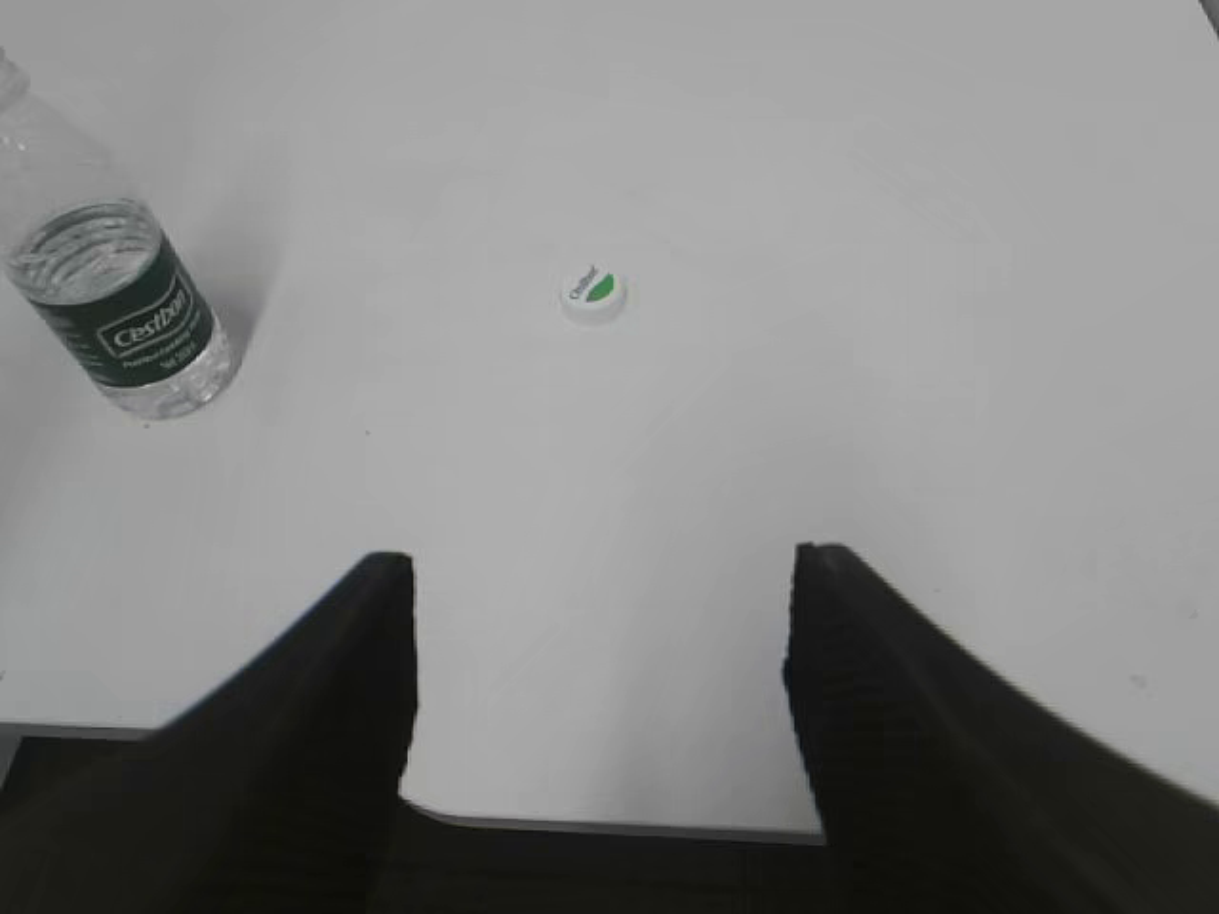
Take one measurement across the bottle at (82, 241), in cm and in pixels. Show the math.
Real size ~ 5.5 cm
Edges: (17, 287), (140, 200)
Apparent size = sqrt((140 - 17)**2 + (287 - 200)**2) = 151 px
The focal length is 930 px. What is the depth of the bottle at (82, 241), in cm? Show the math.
Depth = focal length * real size / apparent size = 930 * 5.5 / 151 = 33.9 cm
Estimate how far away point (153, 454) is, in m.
0.42
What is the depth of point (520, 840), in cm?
32.8
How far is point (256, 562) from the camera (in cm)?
38.7
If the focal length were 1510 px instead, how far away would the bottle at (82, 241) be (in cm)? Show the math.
Depth = focal length * real size / apparent size = 1510 * 5.5 / 151 = 55.0 cm
